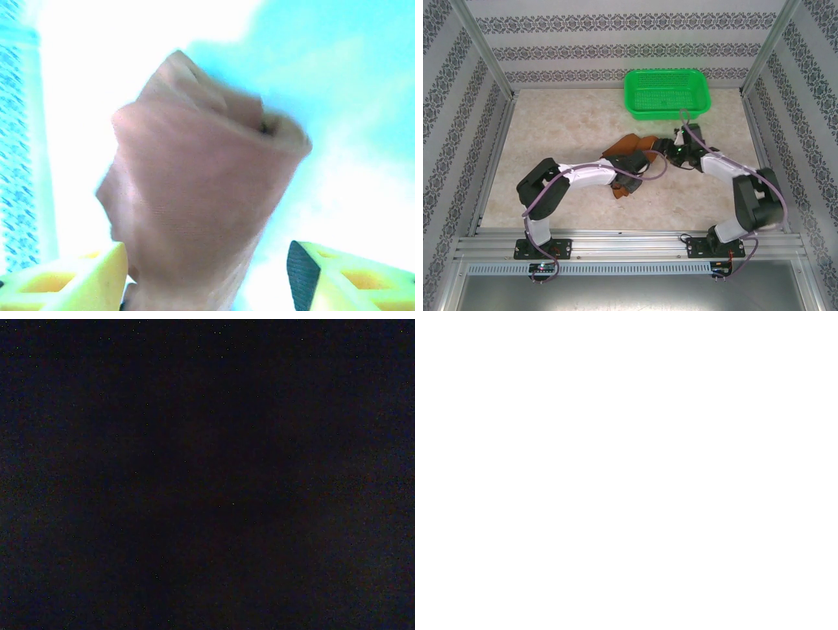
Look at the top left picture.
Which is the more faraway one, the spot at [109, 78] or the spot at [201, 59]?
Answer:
The spot at [109, 78].
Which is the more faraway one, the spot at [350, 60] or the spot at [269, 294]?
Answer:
The spot at [269, 294].
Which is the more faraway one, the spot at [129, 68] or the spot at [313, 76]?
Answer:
The spot at [129, 68].
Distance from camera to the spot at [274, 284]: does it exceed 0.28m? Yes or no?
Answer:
No.
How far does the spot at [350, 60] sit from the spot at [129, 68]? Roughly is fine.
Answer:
0.25m.
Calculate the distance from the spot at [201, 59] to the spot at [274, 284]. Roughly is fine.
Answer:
0.18m.
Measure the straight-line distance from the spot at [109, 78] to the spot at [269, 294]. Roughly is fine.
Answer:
0.32m.
